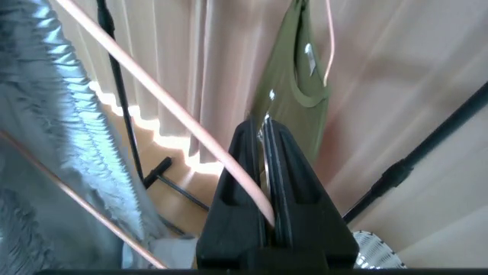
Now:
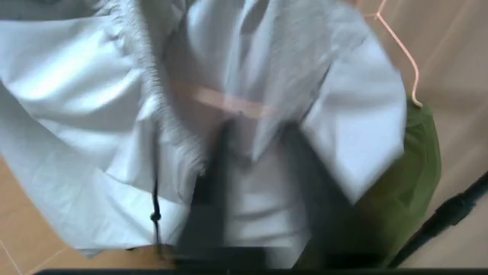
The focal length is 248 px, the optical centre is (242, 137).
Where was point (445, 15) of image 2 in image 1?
out of view
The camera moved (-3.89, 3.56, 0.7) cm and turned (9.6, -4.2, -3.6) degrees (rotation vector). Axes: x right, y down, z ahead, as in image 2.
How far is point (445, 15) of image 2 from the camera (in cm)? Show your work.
In image 1: out of view, so can't triangulate
Depth by eye ≈ 48.9 cm
